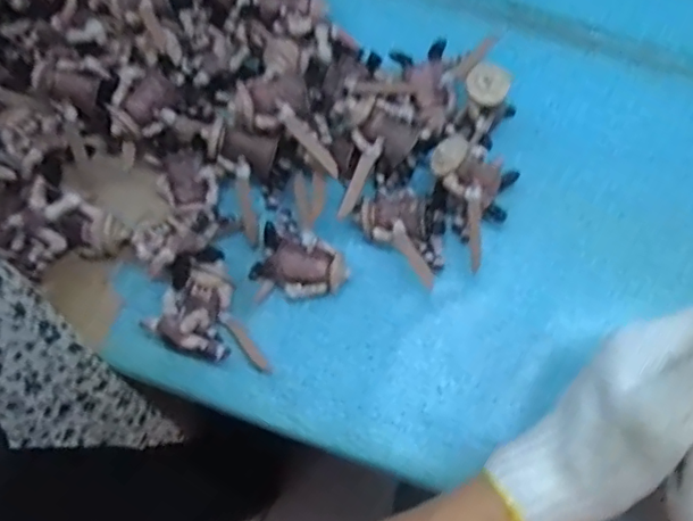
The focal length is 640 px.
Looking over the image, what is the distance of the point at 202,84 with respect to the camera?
1.524ft

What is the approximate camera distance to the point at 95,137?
48.0 cm

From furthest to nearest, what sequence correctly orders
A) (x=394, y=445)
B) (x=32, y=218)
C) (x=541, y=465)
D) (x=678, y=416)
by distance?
(x=32, y=218)
(x=394, y=445)
(x=541, y=465)
(x=678, y=416)

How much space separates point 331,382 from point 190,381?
94mm

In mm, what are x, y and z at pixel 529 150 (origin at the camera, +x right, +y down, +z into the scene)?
(129, -77, 438)

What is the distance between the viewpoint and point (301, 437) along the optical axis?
40.9 cm

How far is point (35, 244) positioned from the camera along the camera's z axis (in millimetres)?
451

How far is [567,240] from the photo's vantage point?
1.364 feet

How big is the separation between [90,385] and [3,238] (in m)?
0.114

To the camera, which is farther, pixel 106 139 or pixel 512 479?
pixel 106 139

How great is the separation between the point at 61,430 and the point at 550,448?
12.36 inches

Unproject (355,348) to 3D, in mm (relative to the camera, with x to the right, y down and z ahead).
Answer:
(6, 57, 418)

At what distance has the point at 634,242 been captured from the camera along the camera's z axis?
0.407 metres

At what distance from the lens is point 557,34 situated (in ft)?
1.514

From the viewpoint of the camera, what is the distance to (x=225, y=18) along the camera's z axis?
1.626 feet

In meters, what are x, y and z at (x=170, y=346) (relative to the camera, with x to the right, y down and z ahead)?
(-0.113, 0.056, 0.434)

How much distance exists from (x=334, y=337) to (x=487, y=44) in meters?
0.238

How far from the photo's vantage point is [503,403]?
0.391m

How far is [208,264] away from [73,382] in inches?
4.38

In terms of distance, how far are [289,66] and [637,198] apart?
0.822ft

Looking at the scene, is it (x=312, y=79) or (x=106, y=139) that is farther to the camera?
(x=106, y=139)

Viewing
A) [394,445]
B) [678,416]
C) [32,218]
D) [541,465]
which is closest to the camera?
[678,416]

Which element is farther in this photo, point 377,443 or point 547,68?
point 547,68
